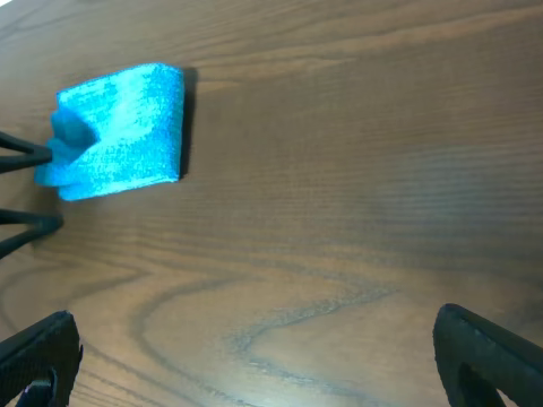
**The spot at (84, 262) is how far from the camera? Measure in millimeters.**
336

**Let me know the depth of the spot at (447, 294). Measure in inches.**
8.3

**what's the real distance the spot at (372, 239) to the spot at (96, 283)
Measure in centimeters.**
24.1

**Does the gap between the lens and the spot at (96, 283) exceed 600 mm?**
No

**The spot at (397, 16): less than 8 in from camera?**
No

